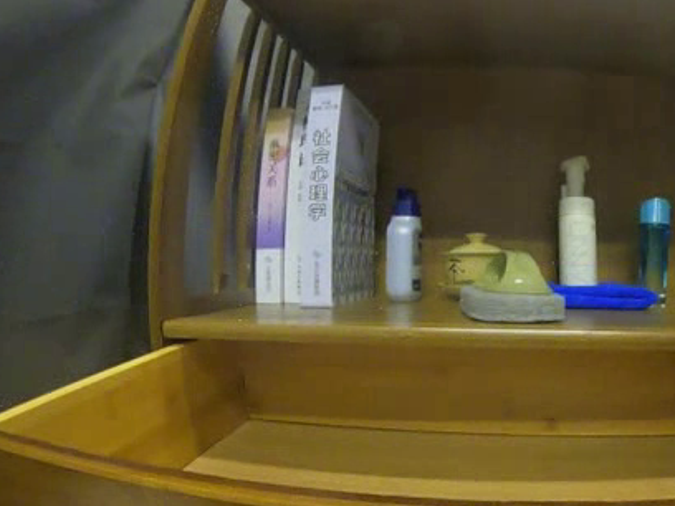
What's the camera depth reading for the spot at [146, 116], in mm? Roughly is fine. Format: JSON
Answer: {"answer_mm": 1083}
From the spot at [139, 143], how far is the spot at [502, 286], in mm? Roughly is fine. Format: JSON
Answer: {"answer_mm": 917}
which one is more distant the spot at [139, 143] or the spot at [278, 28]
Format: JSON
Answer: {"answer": "spot at [139, 143]"}
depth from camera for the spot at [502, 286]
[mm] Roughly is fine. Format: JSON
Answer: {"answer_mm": 388}
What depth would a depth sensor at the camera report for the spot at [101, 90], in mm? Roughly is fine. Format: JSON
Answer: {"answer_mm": 1004}
